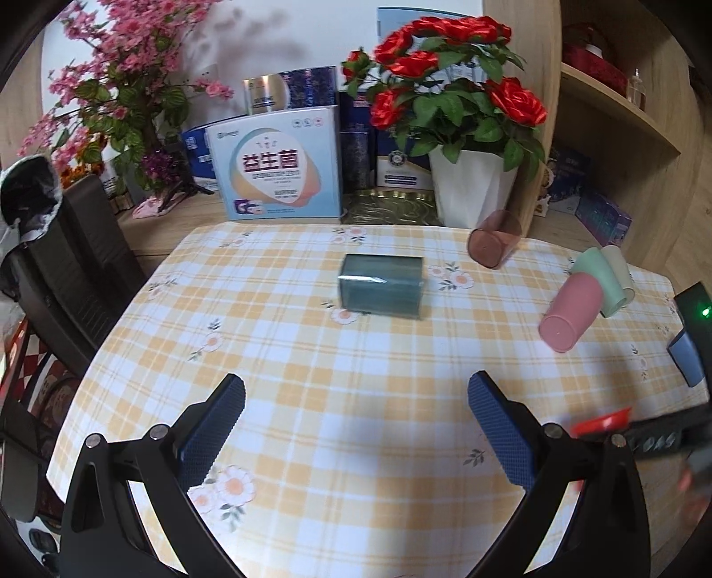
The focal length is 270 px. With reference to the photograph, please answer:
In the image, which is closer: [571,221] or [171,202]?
[571,221]

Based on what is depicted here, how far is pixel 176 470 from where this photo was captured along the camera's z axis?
0.05m

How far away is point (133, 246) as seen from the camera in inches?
22.43

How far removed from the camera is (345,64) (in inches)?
14.40

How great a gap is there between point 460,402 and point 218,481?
0.800 feet

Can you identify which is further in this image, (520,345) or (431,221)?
(431,221)

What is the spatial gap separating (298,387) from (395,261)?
6.67 inches

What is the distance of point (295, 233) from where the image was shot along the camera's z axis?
0.48m

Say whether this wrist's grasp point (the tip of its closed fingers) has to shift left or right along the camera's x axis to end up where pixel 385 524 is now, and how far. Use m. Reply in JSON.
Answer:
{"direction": "right", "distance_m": 0.025}

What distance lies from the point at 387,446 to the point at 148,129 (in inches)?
39.54

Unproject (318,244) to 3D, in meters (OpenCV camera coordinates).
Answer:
(-0.060, -0.084, 0.445)

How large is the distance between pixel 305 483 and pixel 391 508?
7.5cm

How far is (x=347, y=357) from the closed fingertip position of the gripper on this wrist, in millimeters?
160

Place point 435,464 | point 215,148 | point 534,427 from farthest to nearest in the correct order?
point 215,148
point 435,464
point 534,427

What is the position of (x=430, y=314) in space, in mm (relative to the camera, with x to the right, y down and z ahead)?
(93, 24, 328)

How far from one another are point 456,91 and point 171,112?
0.86 meters

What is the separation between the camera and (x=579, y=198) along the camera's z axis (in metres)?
0.59

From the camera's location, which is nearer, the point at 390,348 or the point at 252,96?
the point at 390,348

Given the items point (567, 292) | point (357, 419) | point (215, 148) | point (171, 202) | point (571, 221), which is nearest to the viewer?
point (357, 419)

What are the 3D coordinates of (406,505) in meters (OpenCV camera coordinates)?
(0.042, 0.173, 0.174)

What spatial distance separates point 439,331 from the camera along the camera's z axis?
0.31m

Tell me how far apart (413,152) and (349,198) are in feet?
0.89

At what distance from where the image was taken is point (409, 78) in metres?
0.26

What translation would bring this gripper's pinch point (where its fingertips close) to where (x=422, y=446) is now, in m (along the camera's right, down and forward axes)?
(0.061, 0.100, 0.083)

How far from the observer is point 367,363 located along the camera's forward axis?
0.918 ft

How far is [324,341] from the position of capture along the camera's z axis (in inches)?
11.94

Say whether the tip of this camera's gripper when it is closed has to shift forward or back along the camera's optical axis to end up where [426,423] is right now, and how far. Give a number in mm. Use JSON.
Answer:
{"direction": "forward", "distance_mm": 98}
